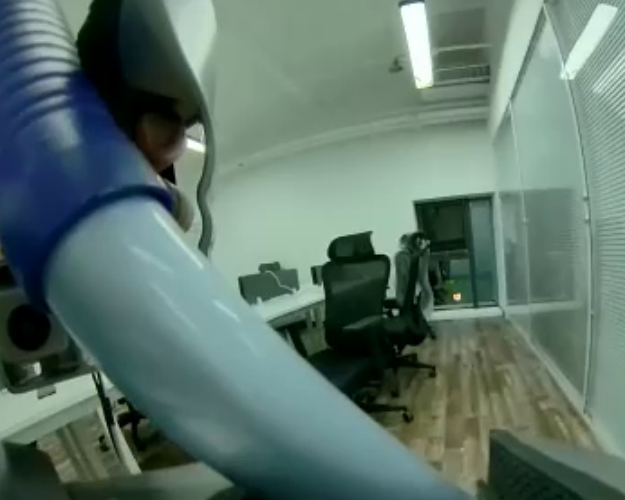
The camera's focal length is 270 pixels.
the spot at pixel (x=259, y=194)/the spot at pixel (x=522, y=325) farther from lens	the spot at pixel (x=259, y=194)
closer to viewer the spot at pixel (x=324, y=244) vs the spot at pixel (x=578, y=374)	the spot at pixel (x=578, y=374)
the spot at pixel (x=423, y=302) camera depth	2.96 m
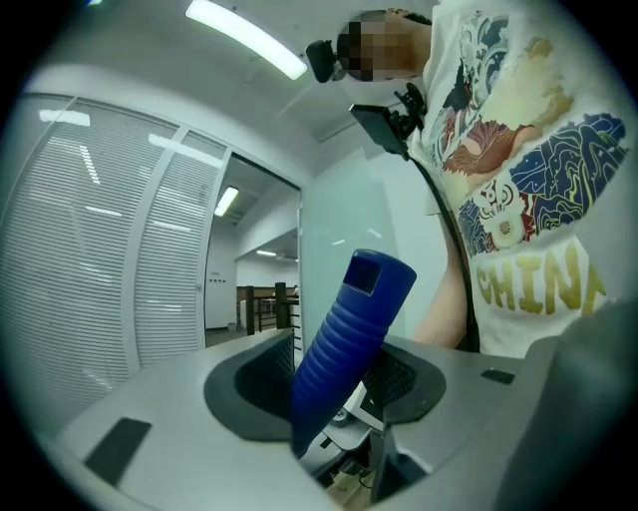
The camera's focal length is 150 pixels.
the spot at pixel (x=268, y=233)/the spot at pixel (x=213, y=182) farther from lens	the spot at pixel (x=268, y=233)
closer to viewer the spot at pixel (x=197, y=223) vs the spot at pixel (x=193, y=336)	the spot at pixel (x=193, y=336)
the spot at pixel (x=377, y=167) camera depth	1.42 m
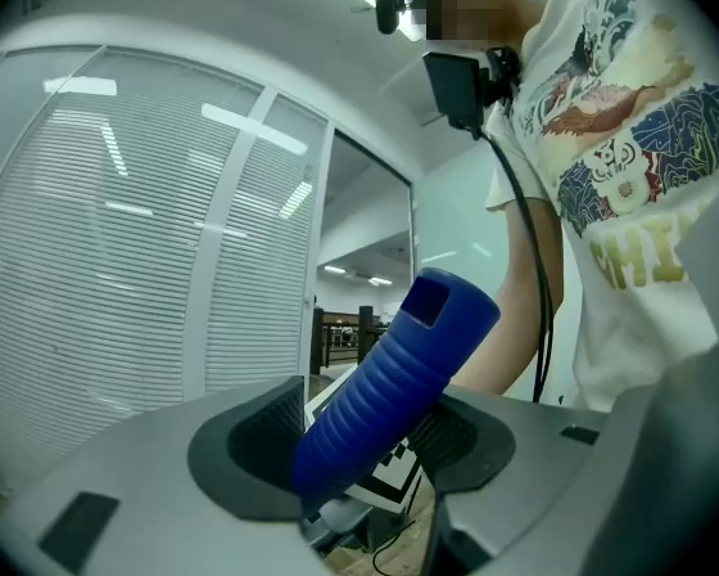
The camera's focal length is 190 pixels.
the spot at pixel (x=172, y=253)/the spot at pixel (x=441, y=148) farther from lens	the spot at pixel (x=441, y=148)
closer to viewer the spot at pixel (x=335, y=153) vs the spot at pixel (x=410, y=178)	the spot at pixel (x=410, y=178)
the spot at pixel (x=292, y=307) camera depth	0.87 m
